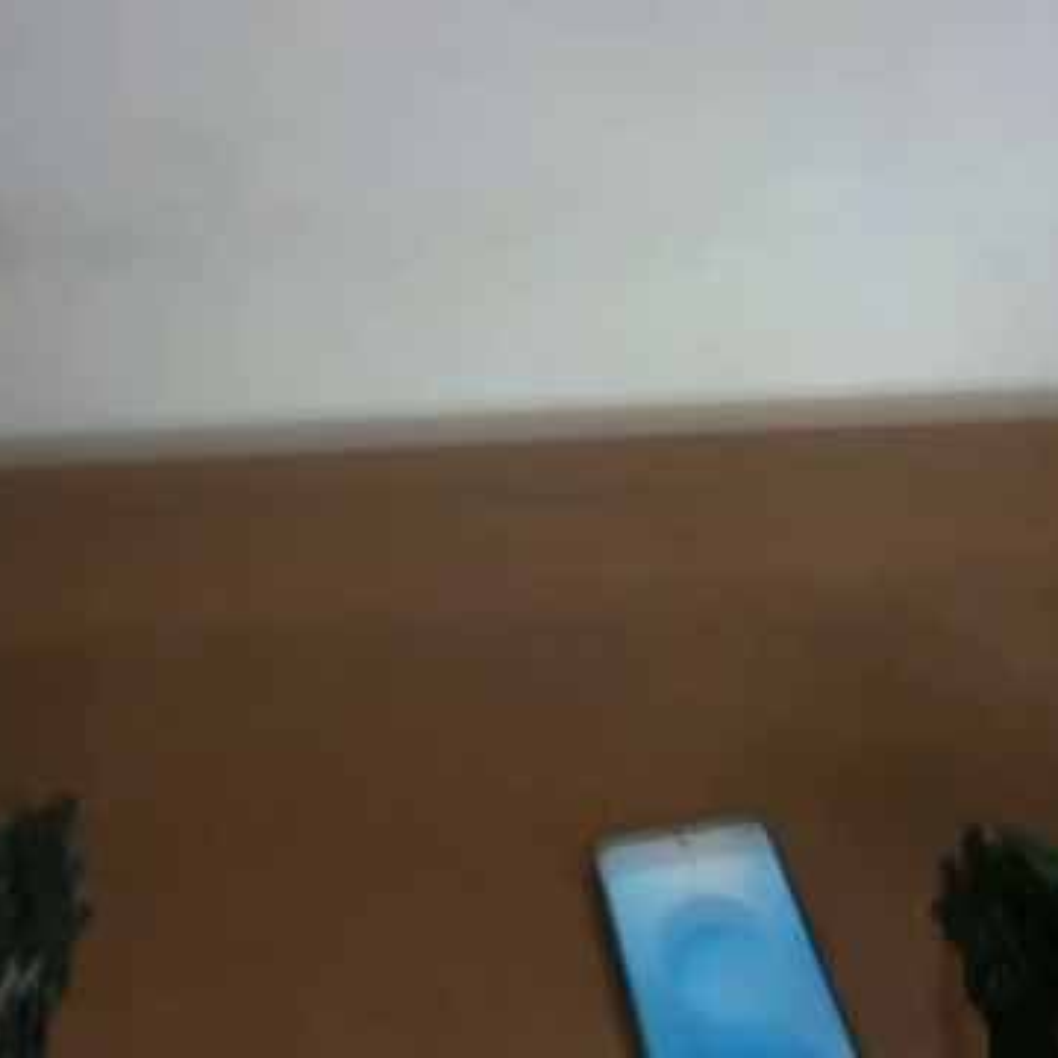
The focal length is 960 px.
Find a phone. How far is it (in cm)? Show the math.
Pixel: (730, 994)
Edge pixels: (627, 975), (803, 929)
Size in the image = √((803 - 627)² + (975 - 929)²) = 182 px
Physical size ≈ 7.2 cm
Distance = focal length · physical size / size in the image = 960 · 7.2 / 182 = 38.0 cm
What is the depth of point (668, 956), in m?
0.359
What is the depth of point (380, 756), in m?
0.423
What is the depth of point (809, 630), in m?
0.492
